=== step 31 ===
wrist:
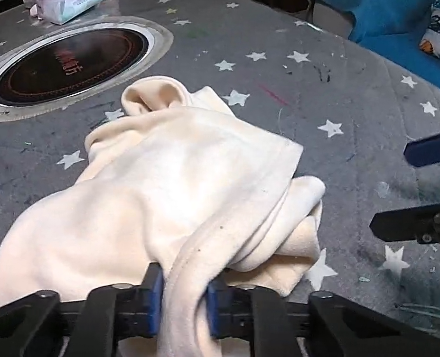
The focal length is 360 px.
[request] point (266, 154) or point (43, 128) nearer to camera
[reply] Point (266, 154)
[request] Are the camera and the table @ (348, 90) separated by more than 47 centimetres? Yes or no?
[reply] No
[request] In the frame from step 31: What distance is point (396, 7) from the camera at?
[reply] 117.4 centimetres
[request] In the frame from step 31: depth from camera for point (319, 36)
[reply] 45.9 centimetres
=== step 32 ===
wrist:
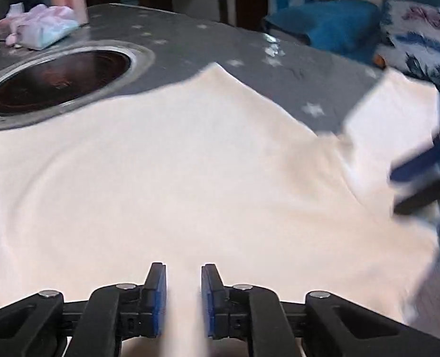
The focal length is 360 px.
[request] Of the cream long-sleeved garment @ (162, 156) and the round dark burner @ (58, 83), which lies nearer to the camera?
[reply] The cream long-sleeved garment
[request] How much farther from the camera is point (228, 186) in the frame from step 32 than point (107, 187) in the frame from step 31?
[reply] 7.5 centimetres
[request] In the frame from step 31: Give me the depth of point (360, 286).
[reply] 19.5 centimetres
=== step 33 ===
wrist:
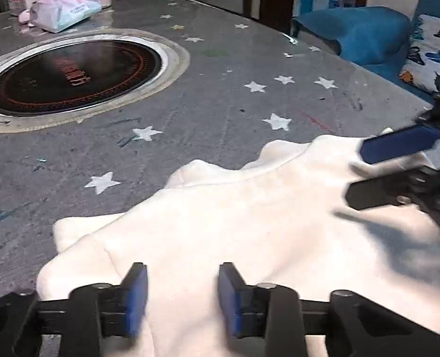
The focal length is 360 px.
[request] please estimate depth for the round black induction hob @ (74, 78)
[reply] 40.1 centimetres
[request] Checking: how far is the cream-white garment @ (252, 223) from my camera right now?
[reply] 20.1 centimetres
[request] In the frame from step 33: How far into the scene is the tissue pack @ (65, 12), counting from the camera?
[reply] 53.7 centimetres
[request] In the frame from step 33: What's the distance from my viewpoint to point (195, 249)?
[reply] 17.6 centimetres
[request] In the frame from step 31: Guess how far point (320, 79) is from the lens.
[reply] 36.9 centimetres
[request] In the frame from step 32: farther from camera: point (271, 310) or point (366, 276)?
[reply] Point (366, 276)
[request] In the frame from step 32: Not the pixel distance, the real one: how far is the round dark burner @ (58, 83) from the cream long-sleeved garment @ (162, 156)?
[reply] 28.4 centimetres
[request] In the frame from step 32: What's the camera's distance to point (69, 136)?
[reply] 31.5 centimetres
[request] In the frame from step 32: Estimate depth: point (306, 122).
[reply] 33.1 centimetres
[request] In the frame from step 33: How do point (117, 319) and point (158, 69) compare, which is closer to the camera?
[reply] Point (117, 319)
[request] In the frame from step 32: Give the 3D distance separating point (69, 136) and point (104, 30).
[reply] 47.6 centimetres
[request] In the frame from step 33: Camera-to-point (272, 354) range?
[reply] 6.6 centimetres
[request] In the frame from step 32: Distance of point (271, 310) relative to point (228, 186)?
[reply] 16.7 centimetres
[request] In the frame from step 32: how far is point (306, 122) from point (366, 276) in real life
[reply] 18.3 centimetres
